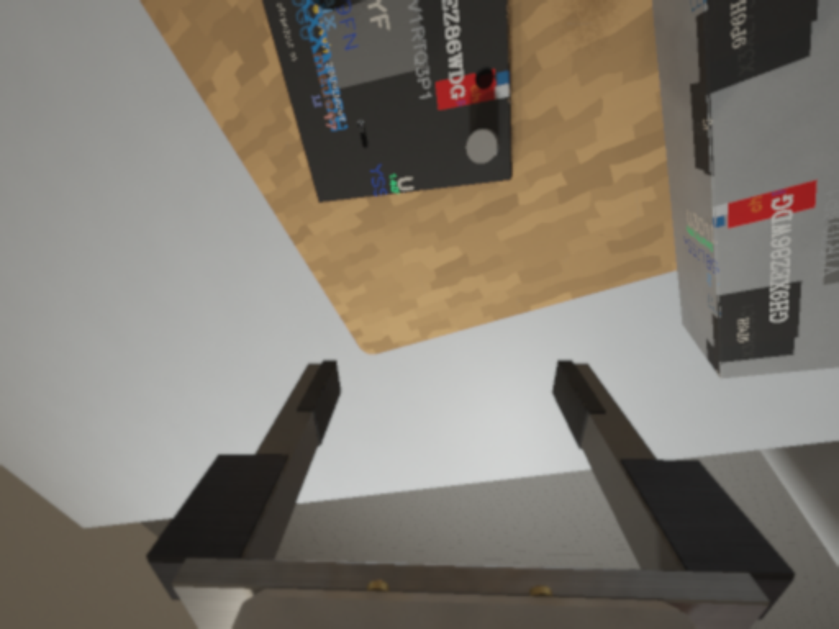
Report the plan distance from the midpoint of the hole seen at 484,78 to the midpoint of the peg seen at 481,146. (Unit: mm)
33 mm.

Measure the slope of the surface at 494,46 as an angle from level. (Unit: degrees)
0°.

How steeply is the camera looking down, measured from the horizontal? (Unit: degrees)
56°.

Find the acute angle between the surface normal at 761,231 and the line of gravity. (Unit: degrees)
0°.

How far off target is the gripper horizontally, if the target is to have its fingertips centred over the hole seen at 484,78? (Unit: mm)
123 mm.

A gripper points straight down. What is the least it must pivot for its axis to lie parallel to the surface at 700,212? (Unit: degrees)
0°.

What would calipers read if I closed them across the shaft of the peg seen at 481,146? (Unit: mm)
17 mm.

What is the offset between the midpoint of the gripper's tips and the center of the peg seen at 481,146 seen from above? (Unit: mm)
90 mm.

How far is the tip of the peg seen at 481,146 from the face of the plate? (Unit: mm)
15 mm.

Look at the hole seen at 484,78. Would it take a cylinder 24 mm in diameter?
No.

